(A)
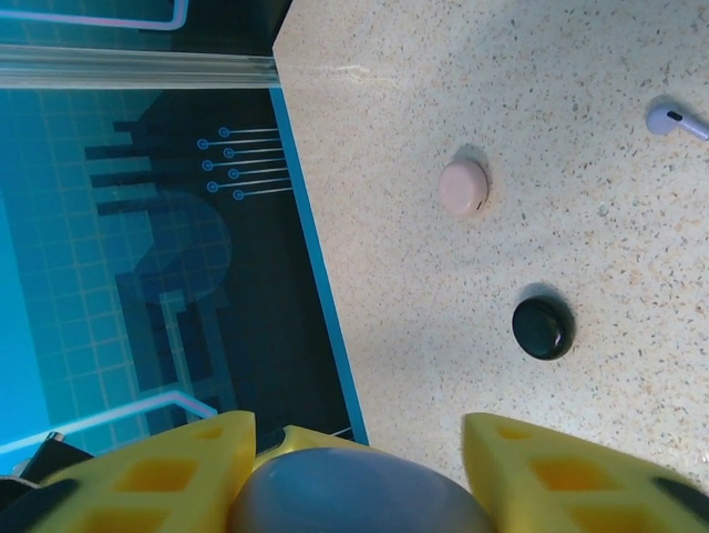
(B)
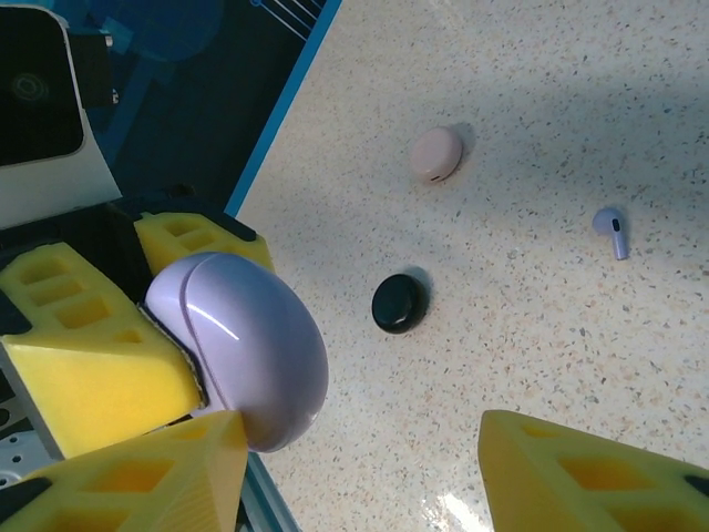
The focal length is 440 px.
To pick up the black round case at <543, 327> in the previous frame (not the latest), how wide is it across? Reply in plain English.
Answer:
A gripper closing on the black round case at <543, 327> in the previous frame (not the latest) needs an opening of about 45 millimetres.
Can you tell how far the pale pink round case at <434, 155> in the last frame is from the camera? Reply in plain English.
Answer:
The camera sees the pale pink round case at <434, 155> in the last frame at a depth of 364 millimetres.
